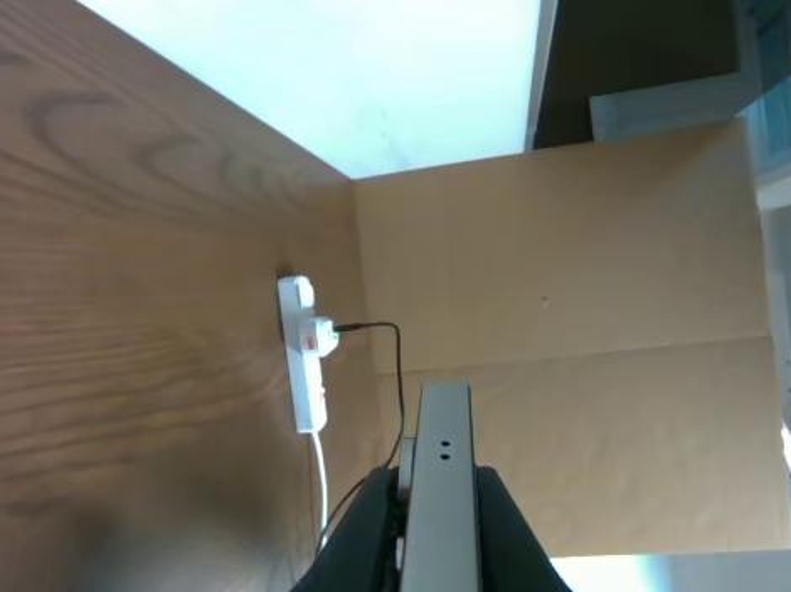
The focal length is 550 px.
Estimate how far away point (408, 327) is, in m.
1.122
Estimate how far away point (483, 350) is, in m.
1.098
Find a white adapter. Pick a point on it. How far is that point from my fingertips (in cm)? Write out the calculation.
Where the fingertips would meet: at (430, 497), depth ≈ 9.5 cm
White adapter: at (308, 333), depth ≈ 69.2 cm
Ahead = object depth - fingertip depth = 69.2 - 9.5 = 59.7 cm
Right of the fingertips ≈ -15.9 cm
Down from the fingertips ≈ 0.4 cm
Distance = sqrt(ahead^2 + right^2 + down^2) = sqrt(59.7^2 + (-15.9)^2 + 0.4^2) = 61.8 cm
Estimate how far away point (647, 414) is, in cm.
105.0
